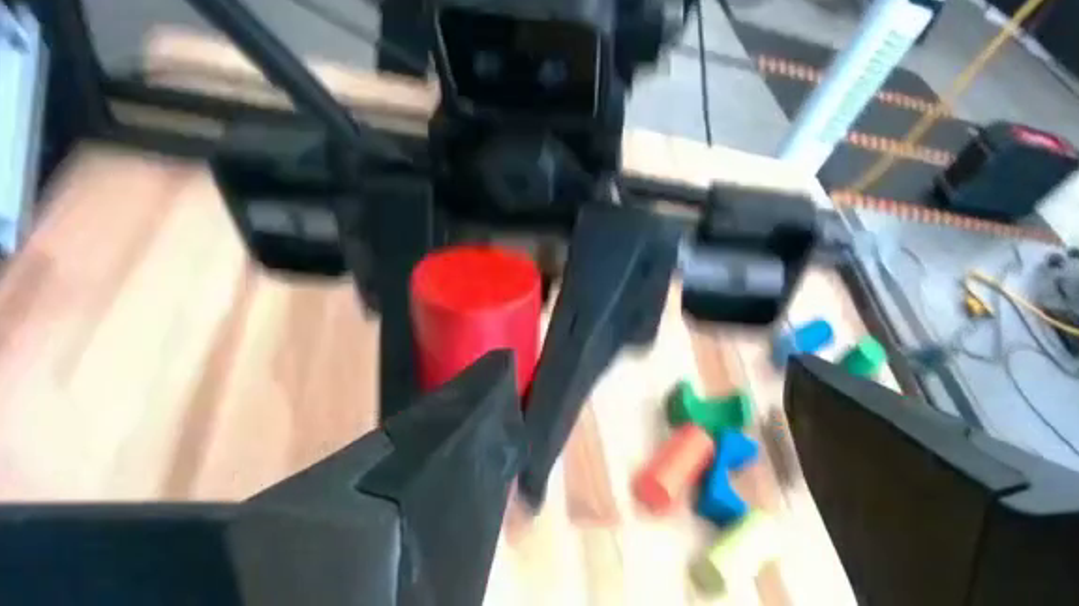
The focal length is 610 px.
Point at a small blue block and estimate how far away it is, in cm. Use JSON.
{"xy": [820, 333], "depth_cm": 56.8}
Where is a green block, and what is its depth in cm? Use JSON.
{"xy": [719, 415], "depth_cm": 48.1}
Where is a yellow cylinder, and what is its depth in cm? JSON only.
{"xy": [740, 552], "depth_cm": 40.3}
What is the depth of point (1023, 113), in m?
3.894
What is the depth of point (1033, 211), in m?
3.011
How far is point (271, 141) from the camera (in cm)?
17.5
